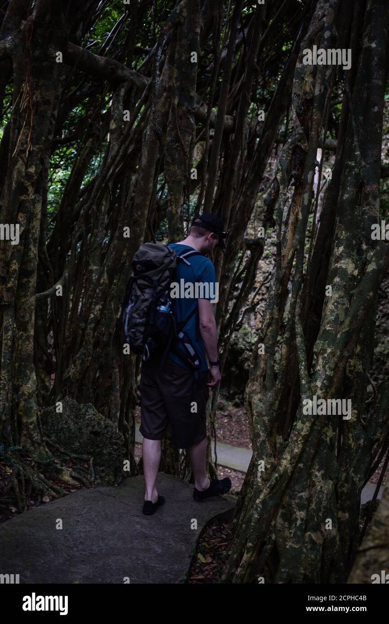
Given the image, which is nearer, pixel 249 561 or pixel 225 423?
pixel 249 561

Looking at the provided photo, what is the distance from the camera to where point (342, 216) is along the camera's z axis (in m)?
2.56

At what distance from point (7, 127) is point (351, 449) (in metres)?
3.43

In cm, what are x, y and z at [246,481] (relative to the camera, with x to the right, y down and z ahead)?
(24, 79, 264)

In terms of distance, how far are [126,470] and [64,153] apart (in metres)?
4.43

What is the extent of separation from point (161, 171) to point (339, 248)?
219 centimetres

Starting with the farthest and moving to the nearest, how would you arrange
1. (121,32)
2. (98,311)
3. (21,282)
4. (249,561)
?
(121,32)
(98,311)
(21,282)
(249,561)

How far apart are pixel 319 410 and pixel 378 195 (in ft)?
3.38

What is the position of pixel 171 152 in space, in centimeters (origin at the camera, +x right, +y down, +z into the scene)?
(-15, -103, 367)

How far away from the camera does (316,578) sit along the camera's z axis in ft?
7.52

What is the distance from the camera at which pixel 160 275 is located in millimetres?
2855

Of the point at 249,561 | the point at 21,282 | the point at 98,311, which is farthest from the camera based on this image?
the point at 98,311

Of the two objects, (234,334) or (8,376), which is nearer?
(8,376)

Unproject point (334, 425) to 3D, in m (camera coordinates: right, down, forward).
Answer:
(0.59, 0.48, 2.39)

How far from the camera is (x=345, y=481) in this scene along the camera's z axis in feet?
7.94

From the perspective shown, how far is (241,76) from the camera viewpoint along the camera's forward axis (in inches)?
180

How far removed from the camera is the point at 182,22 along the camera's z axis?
3.58 m

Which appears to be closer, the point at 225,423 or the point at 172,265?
the point at 172,265

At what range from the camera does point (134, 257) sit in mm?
2949

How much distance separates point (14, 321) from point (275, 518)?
6.24 ft

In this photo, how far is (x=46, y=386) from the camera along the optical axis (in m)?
5.44

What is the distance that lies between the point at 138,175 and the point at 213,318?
1562 millimetres

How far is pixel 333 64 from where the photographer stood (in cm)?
265
